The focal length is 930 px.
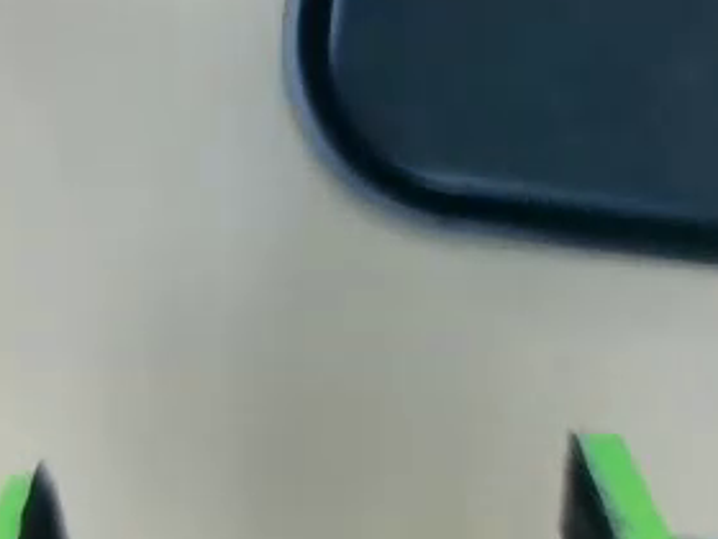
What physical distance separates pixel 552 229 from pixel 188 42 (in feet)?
0.435

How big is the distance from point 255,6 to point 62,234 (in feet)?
0.328

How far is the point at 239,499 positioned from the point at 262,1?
0.169 m

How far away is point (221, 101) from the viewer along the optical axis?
0.295 metres

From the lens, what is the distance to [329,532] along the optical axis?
1.048 feet

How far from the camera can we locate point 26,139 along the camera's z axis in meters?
0.298

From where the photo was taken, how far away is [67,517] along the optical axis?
1.050 ft

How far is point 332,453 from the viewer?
1.033 ft

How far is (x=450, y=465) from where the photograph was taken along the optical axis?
1.034ft

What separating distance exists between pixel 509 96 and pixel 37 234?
16.3cm

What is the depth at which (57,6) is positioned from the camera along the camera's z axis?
0.290 meters

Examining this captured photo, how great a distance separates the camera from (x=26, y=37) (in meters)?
0.292

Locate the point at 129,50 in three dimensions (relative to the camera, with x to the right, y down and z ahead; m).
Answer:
(-0.075, -0.071, 0.293)

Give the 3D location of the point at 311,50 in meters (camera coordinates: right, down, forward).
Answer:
(-0.014, -0.069, 0.287)

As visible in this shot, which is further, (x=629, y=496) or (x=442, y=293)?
(x=442, y=293)

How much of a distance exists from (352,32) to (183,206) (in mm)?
79

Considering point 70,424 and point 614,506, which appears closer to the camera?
point 614,506

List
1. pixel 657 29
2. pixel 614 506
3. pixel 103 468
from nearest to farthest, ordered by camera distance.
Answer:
pixel 614 506
pixel 657 29
pixel 103 468

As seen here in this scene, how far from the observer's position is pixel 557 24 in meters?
0.289

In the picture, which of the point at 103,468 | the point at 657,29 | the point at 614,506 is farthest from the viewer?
the point at 103,468

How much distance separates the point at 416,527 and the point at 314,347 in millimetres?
74

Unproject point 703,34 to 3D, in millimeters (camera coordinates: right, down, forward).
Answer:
(116, -75, 289)

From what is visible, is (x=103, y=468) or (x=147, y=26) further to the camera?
(x=103, y=468)
